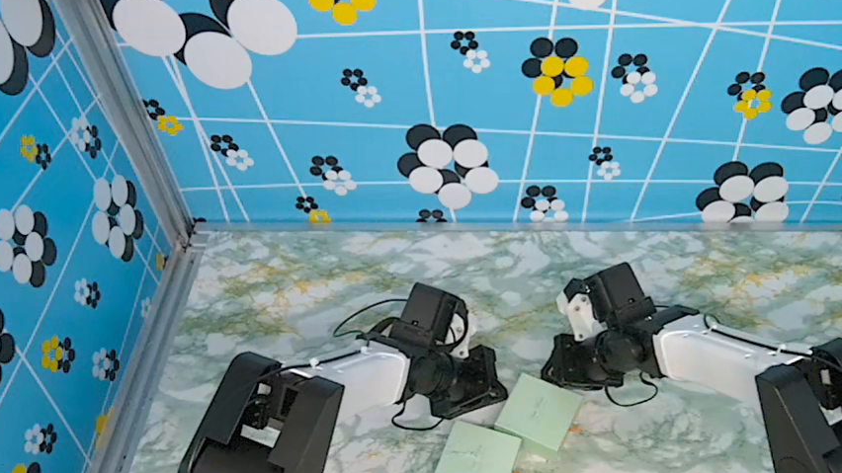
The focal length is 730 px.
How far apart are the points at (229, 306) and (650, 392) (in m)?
0.649
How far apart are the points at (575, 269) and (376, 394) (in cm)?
55.4
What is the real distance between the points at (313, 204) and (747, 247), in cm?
73.1
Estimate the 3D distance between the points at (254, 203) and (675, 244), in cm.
71.3
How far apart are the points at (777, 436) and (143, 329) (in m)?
0.967
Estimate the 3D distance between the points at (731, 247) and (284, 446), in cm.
88.6
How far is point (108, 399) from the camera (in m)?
1.055
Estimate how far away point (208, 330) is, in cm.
109.7
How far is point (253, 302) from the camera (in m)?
1.129
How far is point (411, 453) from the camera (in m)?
0.966
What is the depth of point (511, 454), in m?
0.933
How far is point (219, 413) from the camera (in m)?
0.559
